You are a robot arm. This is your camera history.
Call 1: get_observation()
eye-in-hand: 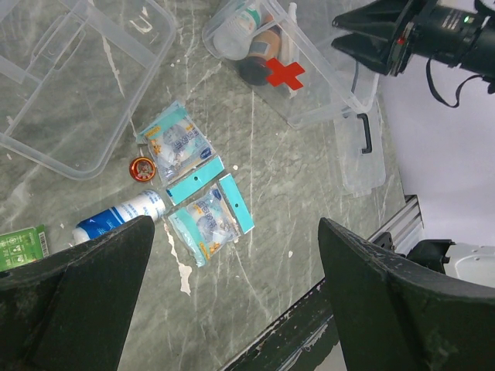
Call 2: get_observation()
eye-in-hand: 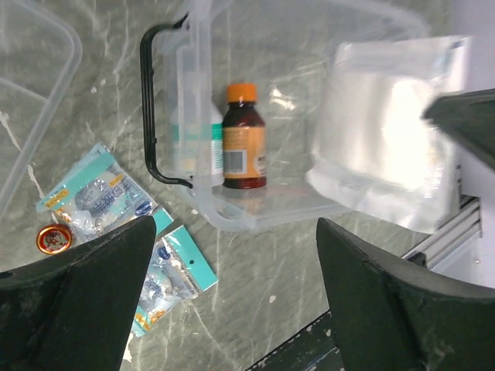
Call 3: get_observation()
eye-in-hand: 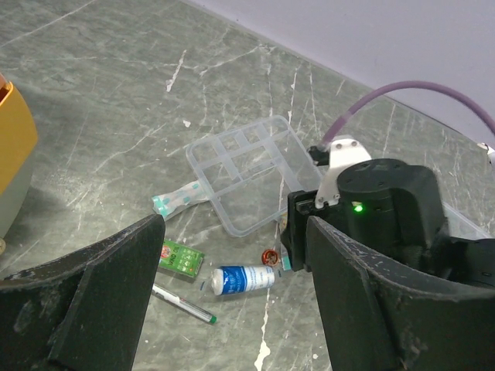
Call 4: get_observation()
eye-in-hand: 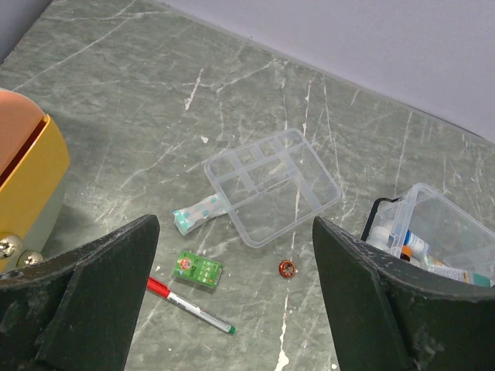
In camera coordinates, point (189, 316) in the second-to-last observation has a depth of 383 mm.
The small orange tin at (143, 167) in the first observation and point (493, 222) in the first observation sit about 752 mm from each other.
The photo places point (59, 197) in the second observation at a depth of 239 mm.
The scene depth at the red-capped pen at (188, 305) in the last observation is 392 mm.
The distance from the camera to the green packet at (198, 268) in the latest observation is 403 mm.
